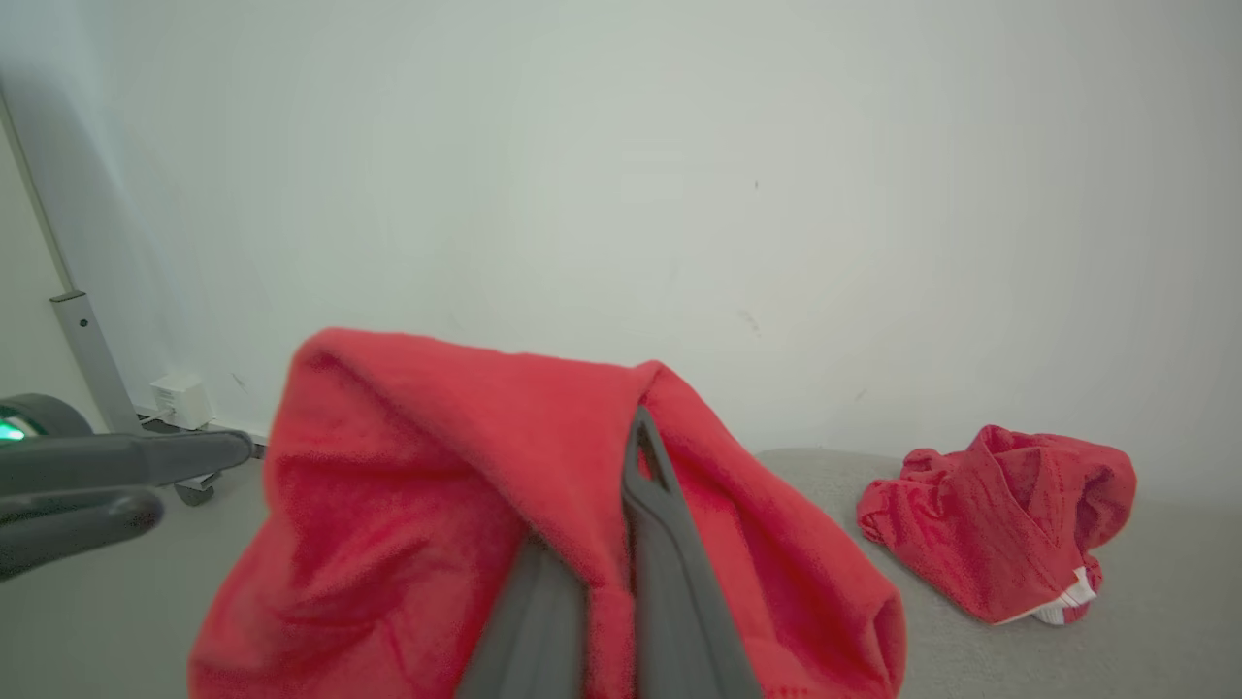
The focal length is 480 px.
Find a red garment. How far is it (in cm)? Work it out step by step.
Position in the image: (994, 513)
Edge pixels: (976, 437), (1034, 609)
Span in the image = sqrt((1034 - 976)^2 + (609 - 437)^2) = 182 px
True span ≈ 11.3 cm
Distance from the camera = focal length * true span / span in the image = 480 * 11.3 / 182 = 29.8 cm
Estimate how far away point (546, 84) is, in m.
0.562
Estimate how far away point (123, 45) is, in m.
0.656
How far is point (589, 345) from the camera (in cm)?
68.6
